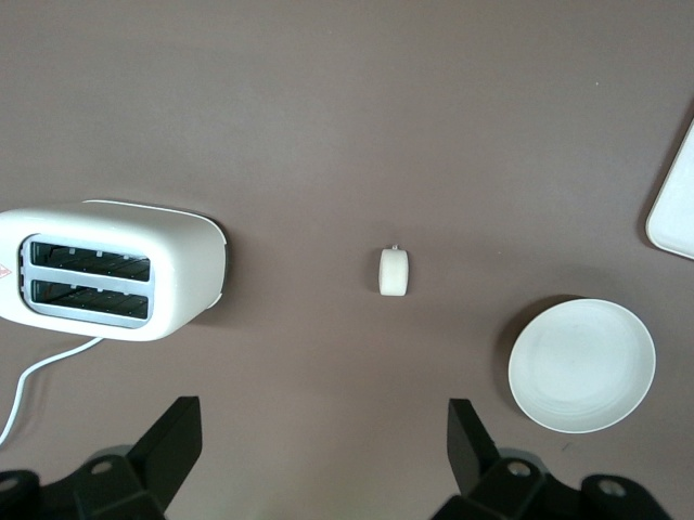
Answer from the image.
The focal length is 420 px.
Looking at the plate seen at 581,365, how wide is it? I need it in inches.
Somewhere near 7.8 inches.

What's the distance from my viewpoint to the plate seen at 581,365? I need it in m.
Its depth is about 0.597 metres.

